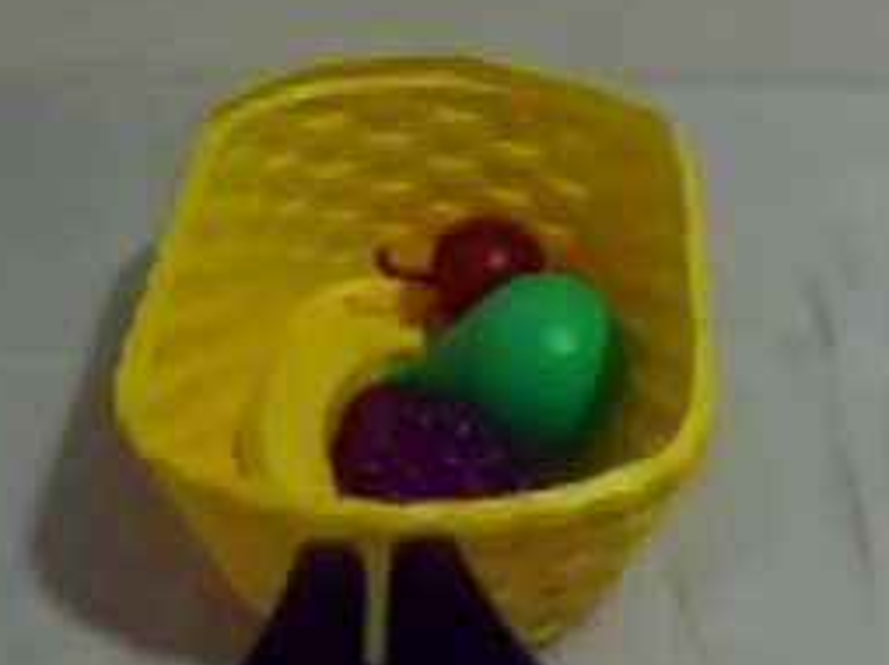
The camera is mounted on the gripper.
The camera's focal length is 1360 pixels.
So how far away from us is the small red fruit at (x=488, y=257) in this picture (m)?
Around 0.561m.
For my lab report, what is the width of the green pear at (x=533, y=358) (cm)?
Best guess: 6.4cm.
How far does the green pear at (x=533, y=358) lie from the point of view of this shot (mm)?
Depth: 488mm.
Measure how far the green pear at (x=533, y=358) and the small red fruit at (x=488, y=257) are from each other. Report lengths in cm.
Approximately 8.1cm.
